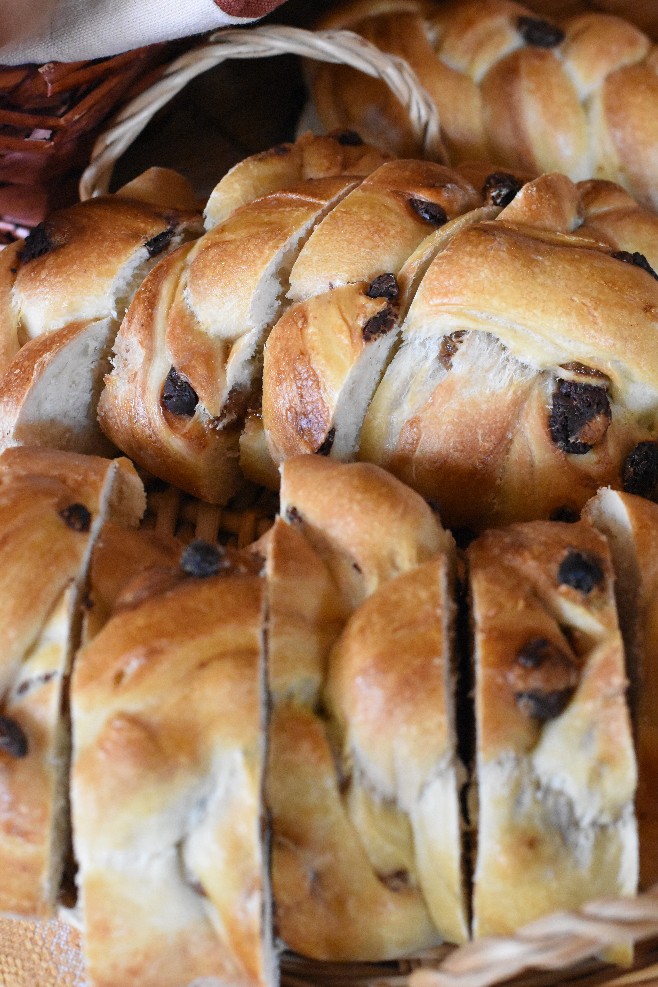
The bread slice seen at (306, 736) measures 3.0cm across.
Of the bread slice seen at (306, 736) and the chocolate chunk in bread seen at (579, 415), the more distant from the viewpoint is the chocolate chunk in bread.
To grasp the chocolate chunk in bread seen at (579, 415), the gripper must open about 1.3cm.
Along the camera's viewing axis, the basket handle seen at (260, 49) is 35.8cm out.
